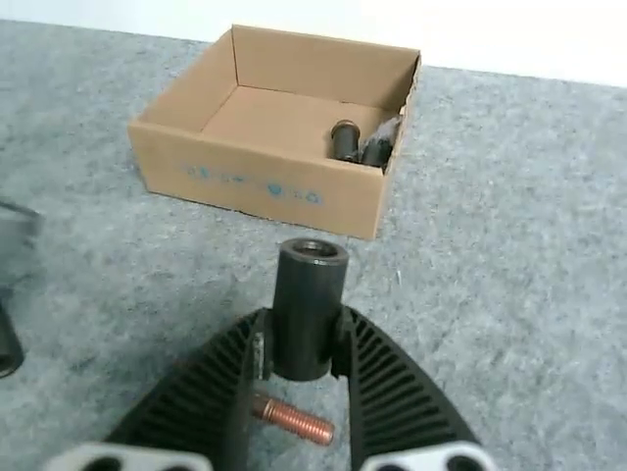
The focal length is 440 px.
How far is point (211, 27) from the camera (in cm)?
44.3
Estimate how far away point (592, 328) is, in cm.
22.1
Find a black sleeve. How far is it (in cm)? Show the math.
Pixel: (309, 285)
Edges: (296, 381), (316, 239)
Size in pixels = √((316 − 296)² + (381 − 239)²) = 143 px
True size ≈ 4.2 cm
Depth = focal length × true size / size in pixels = 440 × 4.2 / 143 = 12.9 cm
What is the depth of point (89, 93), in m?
0.376
